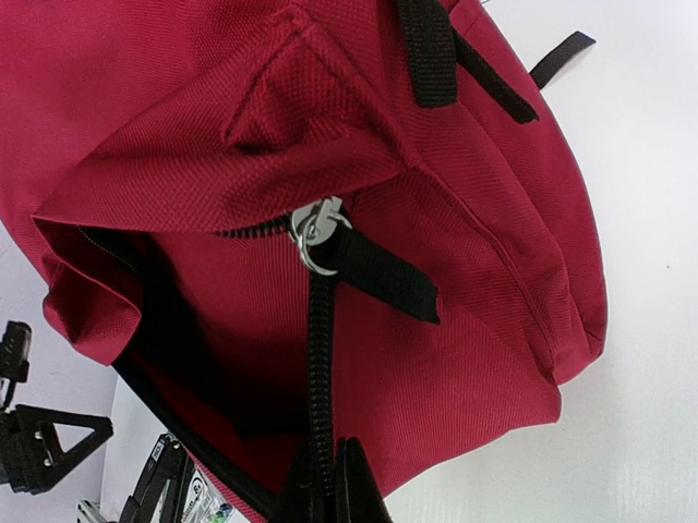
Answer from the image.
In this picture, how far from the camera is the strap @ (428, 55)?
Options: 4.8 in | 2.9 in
2.9 in
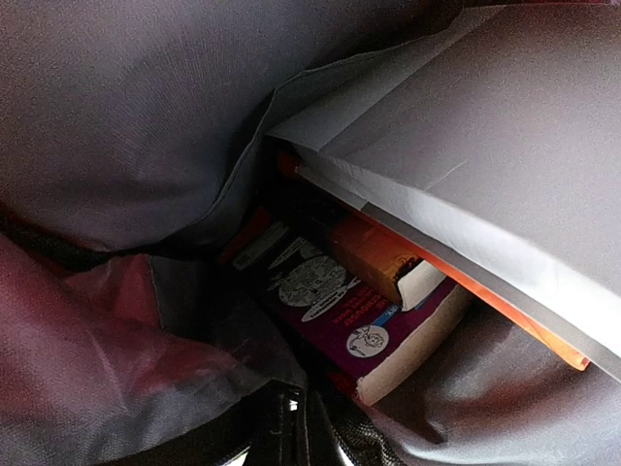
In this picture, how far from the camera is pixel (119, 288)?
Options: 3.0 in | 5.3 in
5.3 in
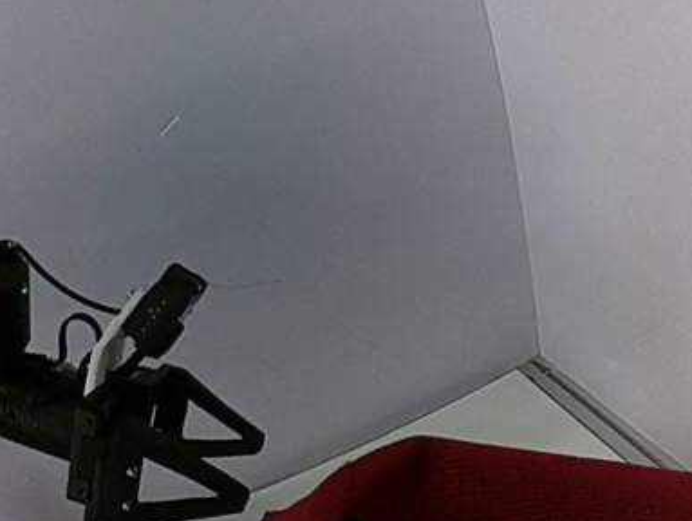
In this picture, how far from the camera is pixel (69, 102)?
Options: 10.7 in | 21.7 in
21.7 in
